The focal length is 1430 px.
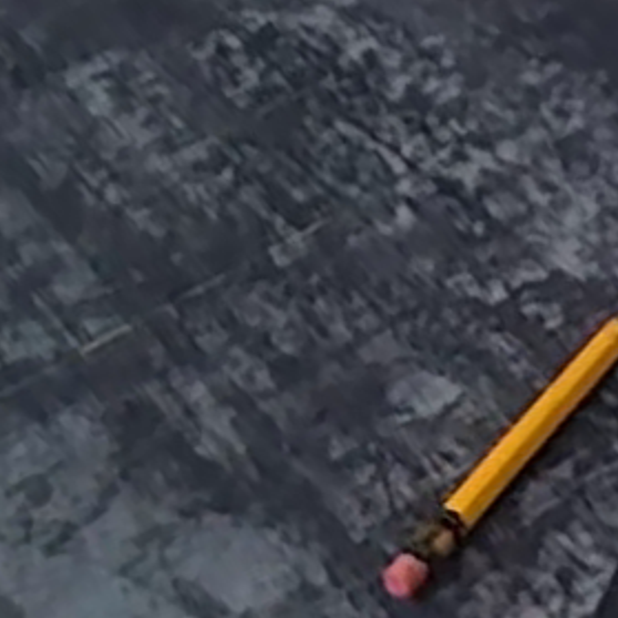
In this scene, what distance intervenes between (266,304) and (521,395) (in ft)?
0.275

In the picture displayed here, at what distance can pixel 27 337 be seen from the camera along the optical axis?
441 millimetres

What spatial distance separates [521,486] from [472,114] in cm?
17.3

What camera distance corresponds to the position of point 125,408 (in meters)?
0.417

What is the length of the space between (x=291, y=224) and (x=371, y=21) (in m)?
0.130

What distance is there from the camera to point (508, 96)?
52.9 centimetres

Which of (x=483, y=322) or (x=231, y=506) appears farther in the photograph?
(x=483, y=322)

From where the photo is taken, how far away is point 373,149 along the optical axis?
508 mm

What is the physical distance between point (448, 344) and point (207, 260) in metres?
0.085

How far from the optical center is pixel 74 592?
36.9 centimetres

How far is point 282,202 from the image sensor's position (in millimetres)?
487

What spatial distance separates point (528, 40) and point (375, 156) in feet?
0.301

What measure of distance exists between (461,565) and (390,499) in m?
0.028

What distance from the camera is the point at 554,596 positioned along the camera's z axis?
1.206 ft

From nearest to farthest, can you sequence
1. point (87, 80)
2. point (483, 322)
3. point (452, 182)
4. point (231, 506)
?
1. point (231, 506)
2. point (483, 322)
3. point (452, 182)
4. point (87, 80)

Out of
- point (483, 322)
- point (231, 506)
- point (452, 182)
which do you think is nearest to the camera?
point (231, 506)

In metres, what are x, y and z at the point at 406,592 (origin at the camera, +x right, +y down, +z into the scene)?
(0.024, 0.070, 0.365)

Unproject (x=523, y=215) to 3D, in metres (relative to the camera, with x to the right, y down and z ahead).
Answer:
(0.069, -0.031, 0.478)

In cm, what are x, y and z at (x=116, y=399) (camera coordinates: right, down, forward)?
(-5.7, 2.7, 42.0)

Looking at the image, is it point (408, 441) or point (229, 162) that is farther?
point (229, 162)

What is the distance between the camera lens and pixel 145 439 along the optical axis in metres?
0.409

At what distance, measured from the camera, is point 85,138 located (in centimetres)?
51.8

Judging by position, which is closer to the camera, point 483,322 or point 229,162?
point 483,322
